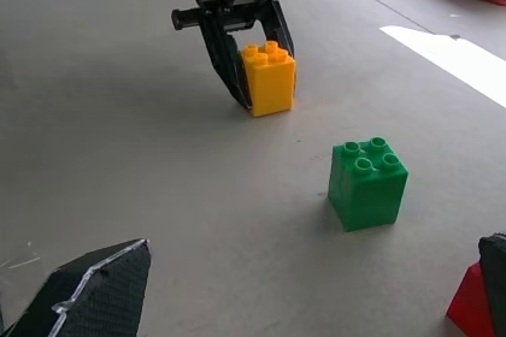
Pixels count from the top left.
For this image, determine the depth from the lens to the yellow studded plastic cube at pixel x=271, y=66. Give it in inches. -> roughly 12 in
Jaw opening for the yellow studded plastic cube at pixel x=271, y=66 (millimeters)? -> roughly 32 mm
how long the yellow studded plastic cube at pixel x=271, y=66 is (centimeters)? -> roughly 5 cm
